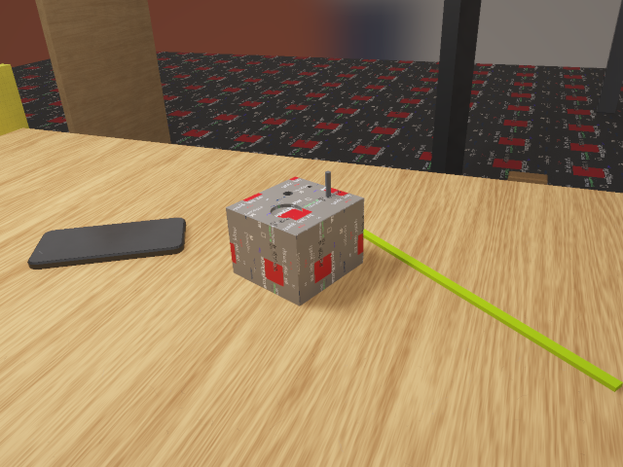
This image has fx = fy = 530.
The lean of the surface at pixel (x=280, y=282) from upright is 0 deg.
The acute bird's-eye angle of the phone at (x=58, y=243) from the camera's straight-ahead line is 81 deg.
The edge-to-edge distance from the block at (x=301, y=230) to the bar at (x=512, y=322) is 31 millimetres.
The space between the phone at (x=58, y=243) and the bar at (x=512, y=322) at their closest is 172 millimetres.
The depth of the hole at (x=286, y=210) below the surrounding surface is 3 millimetres.
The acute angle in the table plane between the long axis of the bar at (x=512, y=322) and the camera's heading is 32 deg.
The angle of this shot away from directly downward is 62 deg.
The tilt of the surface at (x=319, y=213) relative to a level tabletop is 0 deg.
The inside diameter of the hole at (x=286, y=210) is 28 millimetres.
